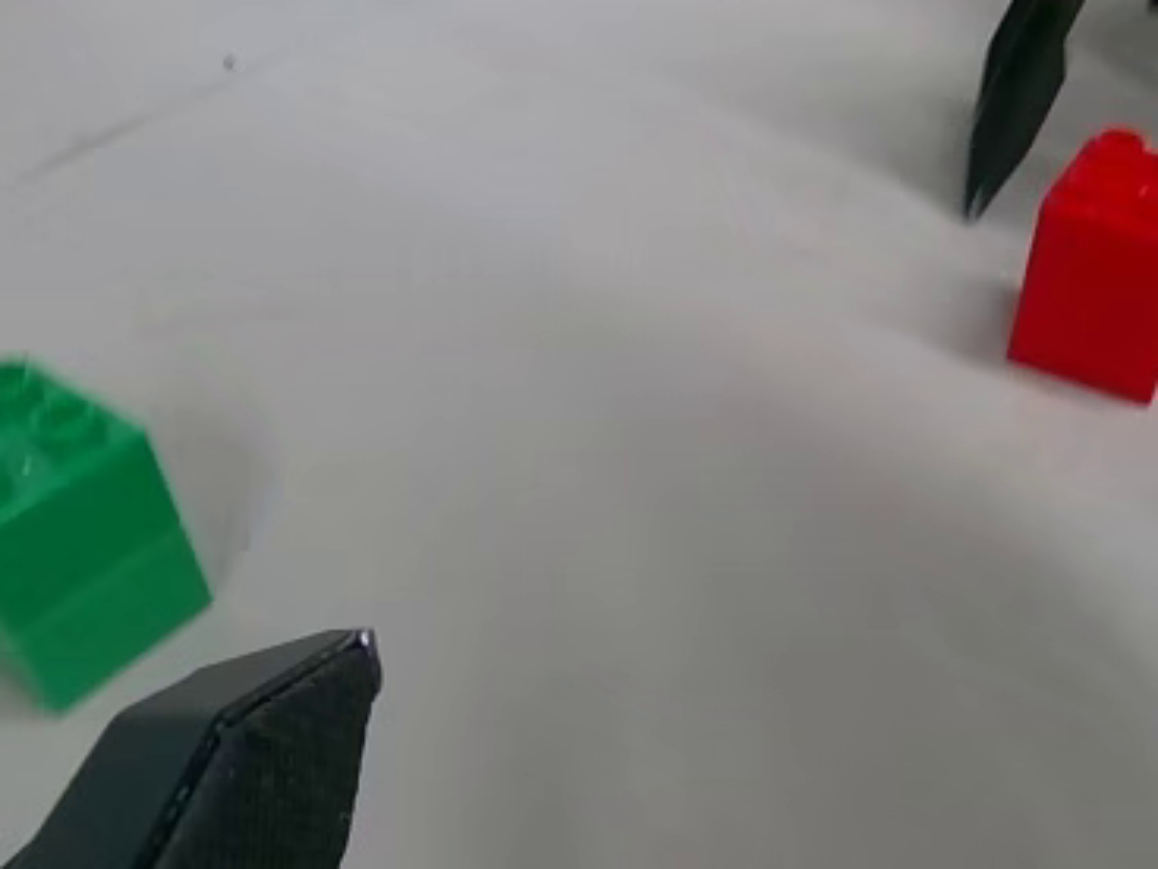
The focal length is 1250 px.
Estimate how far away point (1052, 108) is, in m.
0.333
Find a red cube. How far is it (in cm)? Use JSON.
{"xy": [1128, 259], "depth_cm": 22.8}
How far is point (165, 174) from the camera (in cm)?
31.4
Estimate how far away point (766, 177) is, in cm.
30.9
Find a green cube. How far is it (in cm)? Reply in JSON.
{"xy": [29, 524], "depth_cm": 17.3}
